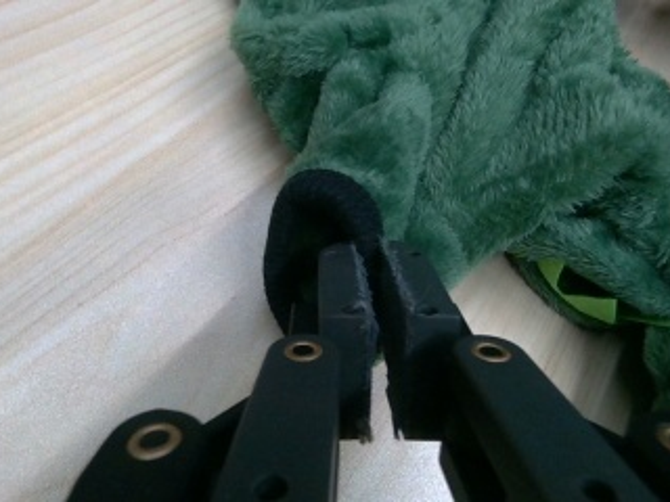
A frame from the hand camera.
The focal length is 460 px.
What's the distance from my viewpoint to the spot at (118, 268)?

Approximately 12.0 centimetres.

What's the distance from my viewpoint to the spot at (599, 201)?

Approximately 12.0 centimetres.

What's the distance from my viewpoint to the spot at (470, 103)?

Approximately 11.3 centimetres.

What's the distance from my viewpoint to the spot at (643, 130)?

Approximately 10.2 centimetres.

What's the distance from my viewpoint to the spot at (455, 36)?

Approximately 11.2 centimetres.

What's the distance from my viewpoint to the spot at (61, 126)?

Approximately 13.5 centimetres.

